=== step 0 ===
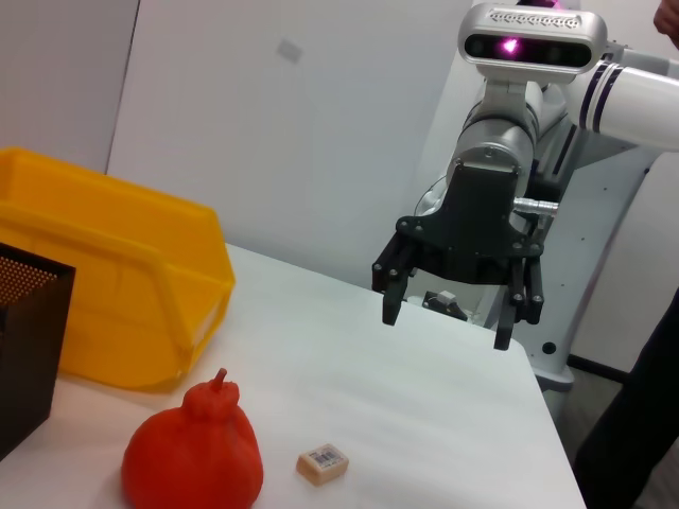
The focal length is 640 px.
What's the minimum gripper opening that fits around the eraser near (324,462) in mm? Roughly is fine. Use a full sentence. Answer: The true width of the eraser near (324,462) is 34 millimeters.
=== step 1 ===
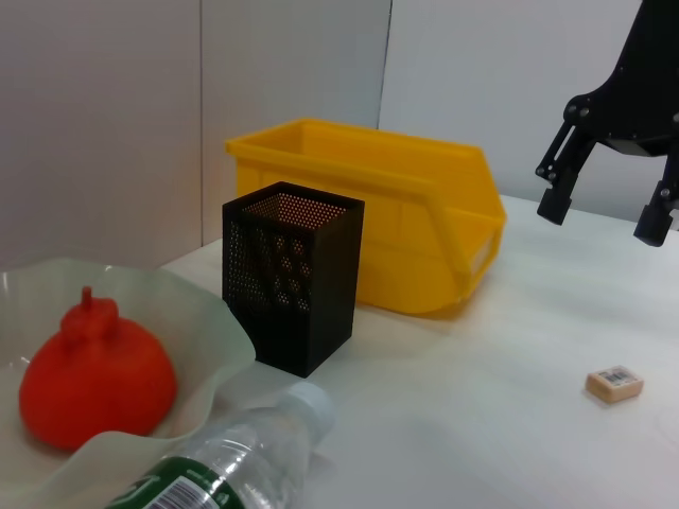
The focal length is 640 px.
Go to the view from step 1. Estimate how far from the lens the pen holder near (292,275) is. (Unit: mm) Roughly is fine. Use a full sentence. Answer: The pen holder near (292,275) is at a depth of 410 millimeters.
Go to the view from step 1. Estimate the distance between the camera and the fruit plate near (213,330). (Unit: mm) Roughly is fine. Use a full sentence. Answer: Looking through the camera, the fruit plate near (213,330) is about 398 millimeters away.
